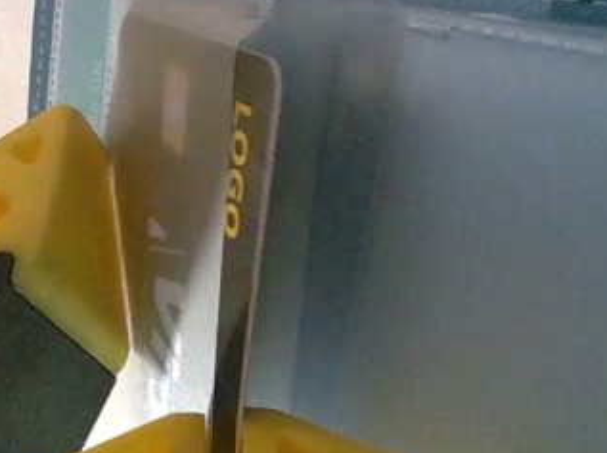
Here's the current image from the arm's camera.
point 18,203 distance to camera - 99 mm
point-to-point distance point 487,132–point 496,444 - 38 mm
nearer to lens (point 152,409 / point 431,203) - point 431,203
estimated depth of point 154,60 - 116 mm
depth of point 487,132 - 90 mm
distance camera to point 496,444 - 96 mm
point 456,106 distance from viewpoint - 91 mm
